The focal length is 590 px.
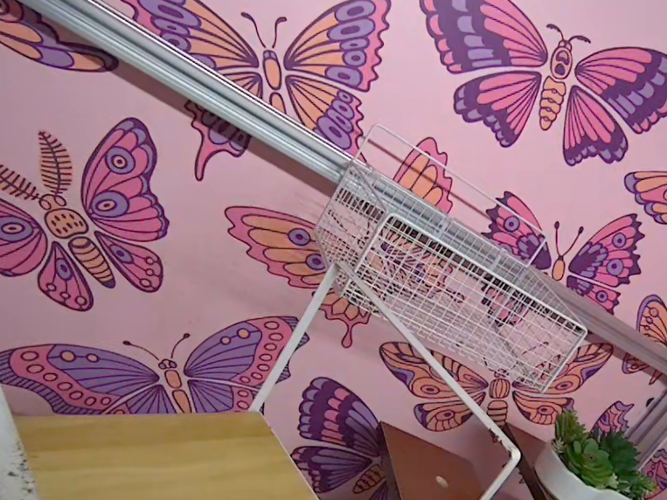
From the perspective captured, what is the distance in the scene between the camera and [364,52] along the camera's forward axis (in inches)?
24.46

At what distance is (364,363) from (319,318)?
0.289ft

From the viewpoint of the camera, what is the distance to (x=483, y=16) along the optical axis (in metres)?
0.63

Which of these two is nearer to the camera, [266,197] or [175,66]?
[175,66]

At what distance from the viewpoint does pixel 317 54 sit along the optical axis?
0.61 metres

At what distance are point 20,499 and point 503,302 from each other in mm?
651

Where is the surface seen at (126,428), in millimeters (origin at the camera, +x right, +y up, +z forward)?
(-137, -115, 407)

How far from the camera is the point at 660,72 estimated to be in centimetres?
69.9

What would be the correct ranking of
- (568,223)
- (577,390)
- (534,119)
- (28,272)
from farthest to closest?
(577,390) → (568,223) → (534,119) → (28,272)

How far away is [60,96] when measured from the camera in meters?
0.58

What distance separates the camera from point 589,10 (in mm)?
656

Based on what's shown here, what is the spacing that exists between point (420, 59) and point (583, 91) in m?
0.21

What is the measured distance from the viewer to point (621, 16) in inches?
26.20

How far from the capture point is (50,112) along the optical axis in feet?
1.91

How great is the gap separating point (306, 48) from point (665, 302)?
0.61 m

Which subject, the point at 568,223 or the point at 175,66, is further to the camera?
the point at 568,223

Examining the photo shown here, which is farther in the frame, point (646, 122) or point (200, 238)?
point (646, 122)

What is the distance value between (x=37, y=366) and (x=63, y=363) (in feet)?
0.08

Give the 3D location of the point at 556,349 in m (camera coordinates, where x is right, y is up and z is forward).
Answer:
(0.319, -0.133, 0.796)

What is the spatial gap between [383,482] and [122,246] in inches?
18.27

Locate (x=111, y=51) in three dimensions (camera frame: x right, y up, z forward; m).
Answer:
(-0.184, 0.154, 0.554)

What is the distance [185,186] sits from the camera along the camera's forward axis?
2.044 ft

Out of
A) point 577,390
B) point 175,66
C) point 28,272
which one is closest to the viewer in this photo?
point 175,66
